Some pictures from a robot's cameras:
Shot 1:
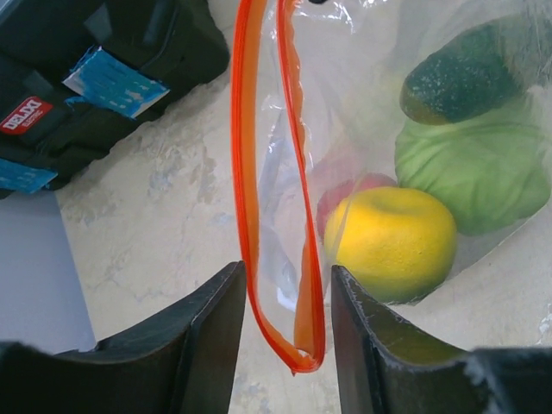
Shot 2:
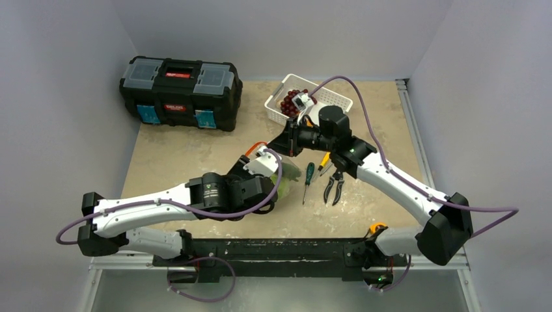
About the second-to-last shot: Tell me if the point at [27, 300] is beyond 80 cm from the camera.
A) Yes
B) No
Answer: B
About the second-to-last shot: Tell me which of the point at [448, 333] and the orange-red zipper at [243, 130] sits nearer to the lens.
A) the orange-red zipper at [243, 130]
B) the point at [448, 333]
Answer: A
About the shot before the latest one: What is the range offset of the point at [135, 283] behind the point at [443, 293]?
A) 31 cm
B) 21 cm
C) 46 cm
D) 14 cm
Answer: B
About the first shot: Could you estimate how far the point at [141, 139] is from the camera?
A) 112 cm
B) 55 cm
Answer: B
